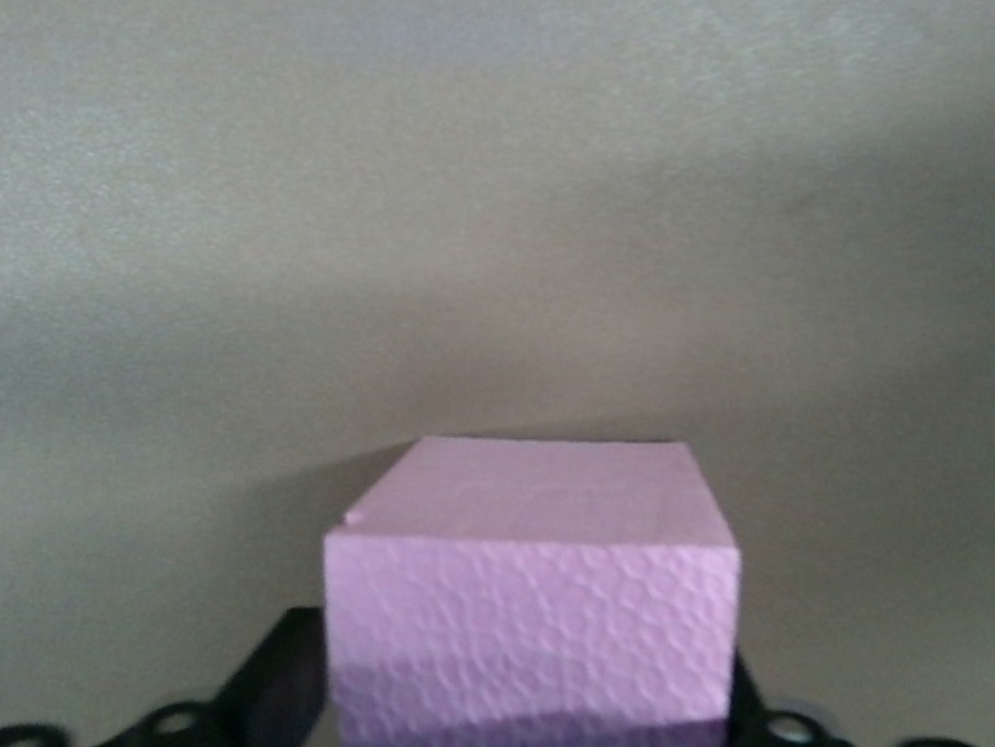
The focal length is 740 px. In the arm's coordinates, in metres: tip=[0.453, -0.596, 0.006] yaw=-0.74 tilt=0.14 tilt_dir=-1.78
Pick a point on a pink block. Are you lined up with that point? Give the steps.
Pink block: pixel (531, 595)
Going straight down, the gripper lands at: (505, 662)
Offset right in the image ≈ 0.005 m
Offset up in the image ≈ 0.041 m
Image right, in the arm's axes = (cos(yaw), sin(yaw)) = (cos(-0.74), sin(-0.74)) = (0.738, -0.674)
Image up, in the arm's axes = (-sin(yaw), cos(yaw)) = (0.674, 0.738)
Move = offset right * image right + offset up * image up = 0.005 * (0.738, -0.674) + 0.041 * (0.674, 0.738) = (0.031, 0.027) m
Target = tip + move = (0.453, -0.596) + (0.031, 0.027) = (0.484, -0.569) m
Length of the move = sqrt(0.031^2 + 0.027^2) = 0.041 m
Lined up (within 0.02 m)? 0.041 >= 0.02, so no
